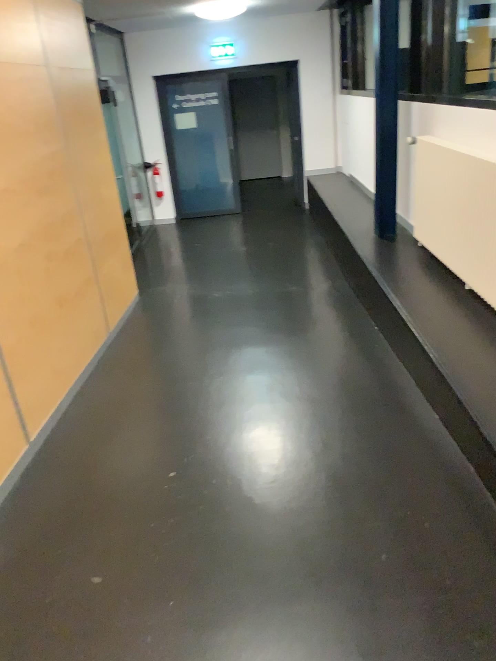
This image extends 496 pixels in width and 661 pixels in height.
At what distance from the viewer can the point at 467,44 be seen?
4.14 meters

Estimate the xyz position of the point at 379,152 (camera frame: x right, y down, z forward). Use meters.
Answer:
(1.06, -1.37, 4.38)

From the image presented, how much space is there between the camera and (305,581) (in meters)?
1.81

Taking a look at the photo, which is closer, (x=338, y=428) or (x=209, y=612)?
(x=209, y=612)

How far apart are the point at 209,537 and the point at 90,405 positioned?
57.3 inches

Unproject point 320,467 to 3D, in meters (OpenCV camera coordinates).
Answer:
(0.32, 0.64, 2.41)

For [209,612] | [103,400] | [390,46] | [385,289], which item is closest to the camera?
[209,612]

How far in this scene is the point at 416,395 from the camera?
2939mm

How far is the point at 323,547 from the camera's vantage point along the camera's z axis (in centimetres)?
195

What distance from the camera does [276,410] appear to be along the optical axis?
2959 millimetres

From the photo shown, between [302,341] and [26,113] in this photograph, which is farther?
[302,341]

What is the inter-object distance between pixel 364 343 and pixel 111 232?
7.68ft

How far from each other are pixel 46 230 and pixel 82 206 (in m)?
0.87

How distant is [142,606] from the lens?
1.78m

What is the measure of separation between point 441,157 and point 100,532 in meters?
2.86

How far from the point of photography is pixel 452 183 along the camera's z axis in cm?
327

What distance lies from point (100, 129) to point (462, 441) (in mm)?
3728

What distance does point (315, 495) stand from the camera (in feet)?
7.31

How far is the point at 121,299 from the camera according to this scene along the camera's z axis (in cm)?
484

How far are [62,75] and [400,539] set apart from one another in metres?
3.56

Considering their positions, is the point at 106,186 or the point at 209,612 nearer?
the point at 209,612

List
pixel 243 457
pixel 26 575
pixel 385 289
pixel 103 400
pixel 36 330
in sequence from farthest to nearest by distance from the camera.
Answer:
1. pixel 385 289
2. pixel 103 400
3. pixel 36 330
4. pixel 243 457
5. pixel 26 575

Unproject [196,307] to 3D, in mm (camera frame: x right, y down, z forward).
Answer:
(-446, -141, 4828)
